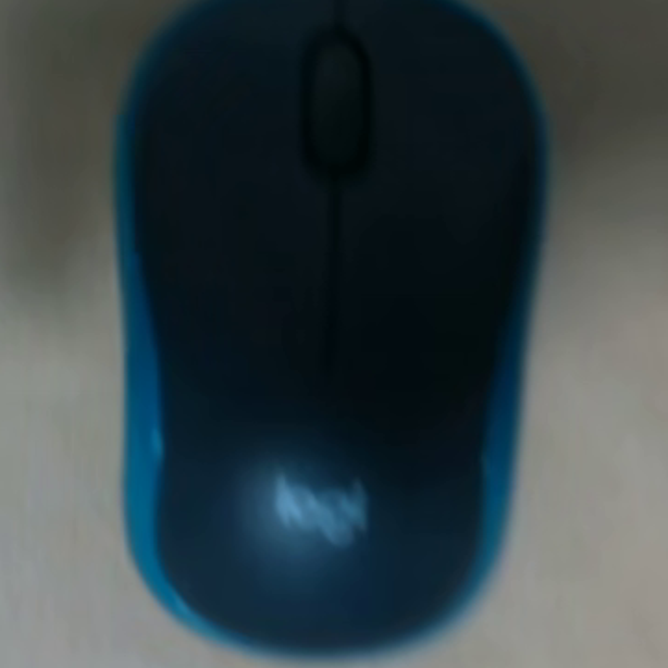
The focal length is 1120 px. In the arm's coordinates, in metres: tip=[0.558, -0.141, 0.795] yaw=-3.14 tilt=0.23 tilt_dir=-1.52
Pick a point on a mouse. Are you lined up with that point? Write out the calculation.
Mouse: pixel (330, 156)
Where the gripper would land: (281, 555)
Error right in the picture ≈ 0.006 m
Error up in the picture ≈ 0.048 m
Picture right, in the arm's axes = (cos(yaw), sin(yaw)) = (cos(-3.14), sin(-3.14)) = (-1.000, -0.002)
Picture up, in the arm's axes = (-sin(yaw), cos(yaw)) = (0.002, -1.000)
Move = error right × picture right + error up × picture up = 0.006 × (-1.000, -0.002) + 0.048 × (0.002, -1.000) = (-0.006, -0.048) m
New position = tip + move = (0.558, -0.141) + (-0.006, -0.048) = (0.552, -0.189) m
Distance to move = √((-0.006)² + (-0.048)²) = 0.048 m
Lined up (within 0.02 m)? 0.048 ≥ 0.02, so no
